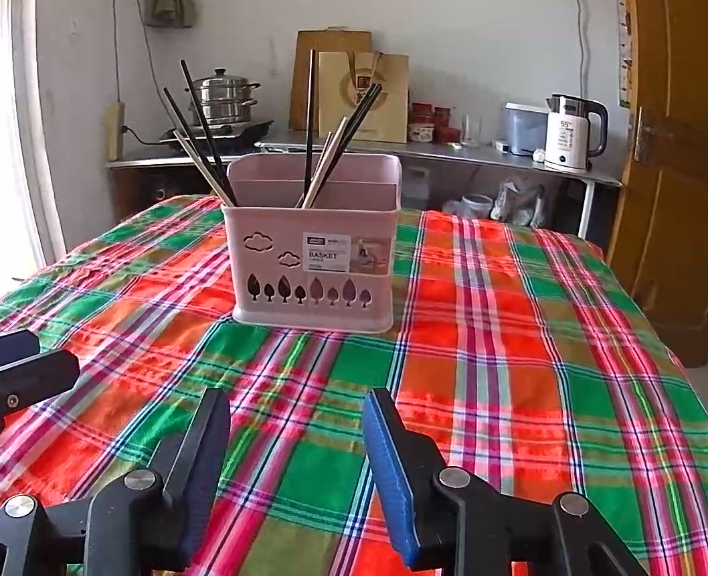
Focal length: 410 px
**Question:** Nearer to camera: pixel (x=235, y=514), or pixel (x=569, y=81)?
**Answer:** pixel (x=235, y=514)

**Question:** how about pixel (x=145, y=394), is it farther than 40 centimetres from the camera
**Answer:** no

**Question:** How far into the scene is pixel (x=601, y=483), counting from the camera?
**Answer:** 21.0 centimetres

**Question:** farther from camera: pixel (x=572, y=211) or pixel (x=456, y=520)?
**Answer:** pixel (x=572, y=211)

